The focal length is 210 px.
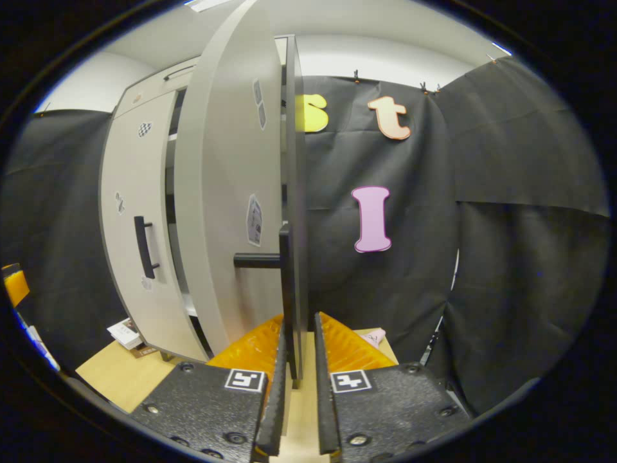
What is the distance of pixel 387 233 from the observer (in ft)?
2.860

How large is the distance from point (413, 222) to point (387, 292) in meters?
0.401

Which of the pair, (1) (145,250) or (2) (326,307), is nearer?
(1) (145,250)

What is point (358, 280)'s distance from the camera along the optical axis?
906mm

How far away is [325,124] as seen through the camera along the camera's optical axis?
802mm

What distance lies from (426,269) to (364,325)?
0.458 metres

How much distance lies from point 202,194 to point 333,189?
2.611 ft

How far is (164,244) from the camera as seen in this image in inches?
13.44

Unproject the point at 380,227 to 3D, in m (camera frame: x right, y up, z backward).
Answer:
(0.314, 0.018, -0.854)

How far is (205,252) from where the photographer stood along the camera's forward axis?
88 mm

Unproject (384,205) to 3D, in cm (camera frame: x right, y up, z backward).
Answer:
(32.9, 12.9, -84.9)

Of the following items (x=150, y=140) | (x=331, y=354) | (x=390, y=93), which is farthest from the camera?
(x=390, y=93)

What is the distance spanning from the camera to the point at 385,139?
0.812 metres

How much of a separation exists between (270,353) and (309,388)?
0.631 meters

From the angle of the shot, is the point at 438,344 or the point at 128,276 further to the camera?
the point at 438,344

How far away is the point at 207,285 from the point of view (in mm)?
91

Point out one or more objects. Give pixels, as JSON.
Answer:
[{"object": "small box", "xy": [124, 333]}]

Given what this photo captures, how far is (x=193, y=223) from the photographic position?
0.085 m
